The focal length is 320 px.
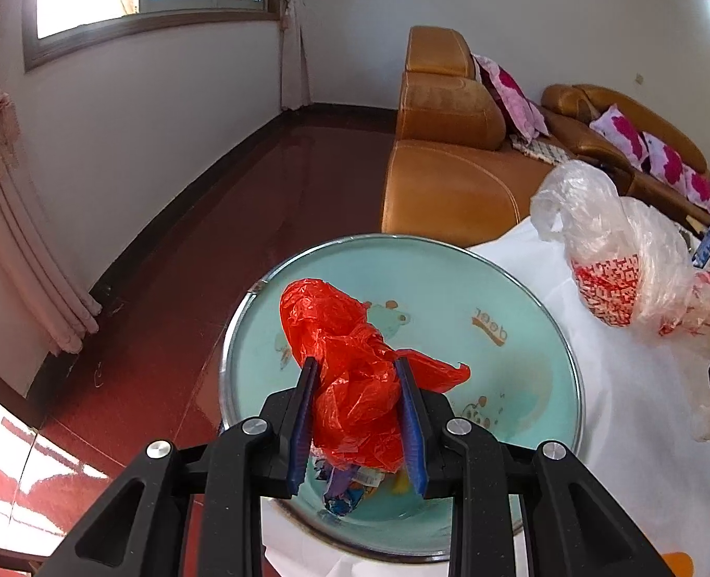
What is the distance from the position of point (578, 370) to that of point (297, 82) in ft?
7.985

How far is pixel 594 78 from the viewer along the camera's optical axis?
1.655 m

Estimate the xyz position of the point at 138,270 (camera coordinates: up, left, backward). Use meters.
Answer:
(0.069, 0.835, -1.041)

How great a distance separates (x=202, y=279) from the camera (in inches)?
41.35

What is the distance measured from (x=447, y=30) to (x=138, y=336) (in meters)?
1.852

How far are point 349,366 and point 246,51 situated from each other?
197.9 centimetres

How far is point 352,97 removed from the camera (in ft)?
7.288

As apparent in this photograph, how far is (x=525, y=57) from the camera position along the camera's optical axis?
5.709ft

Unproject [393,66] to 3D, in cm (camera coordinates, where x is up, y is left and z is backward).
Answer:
(167.7, -28.7, -200.0)

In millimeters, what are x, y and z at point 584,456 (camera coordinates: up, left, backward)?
(-95, -129, -128)

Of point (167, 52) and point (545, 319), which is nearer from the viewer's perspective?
point (545, 319)

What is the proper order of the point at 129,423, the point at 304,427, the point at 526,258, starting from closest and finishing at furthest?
the point at 304,427 → the point at 526,258 → the point at 129,423

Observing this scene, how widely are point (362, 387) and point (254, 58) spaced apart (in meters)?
2.085

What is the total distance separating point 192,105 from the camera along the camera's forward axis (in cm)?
114.3

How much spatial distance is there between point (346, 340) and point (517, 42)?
2748mm

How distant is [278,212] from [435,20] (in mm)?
1889

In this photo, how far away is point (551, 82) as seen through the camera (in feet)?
5.991

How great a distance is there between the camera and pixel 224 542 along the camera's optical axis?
40 mm

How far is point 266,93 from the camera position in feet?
5.929

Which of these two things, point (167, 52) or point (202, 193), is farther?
point (202, 193)

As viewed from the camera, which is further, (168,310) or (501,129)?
(501,129)

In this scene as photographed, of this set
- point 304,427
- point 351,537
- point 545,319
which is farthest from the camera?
point 545,319

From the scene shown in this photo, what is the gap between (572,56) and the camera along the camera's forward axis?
160.0cm
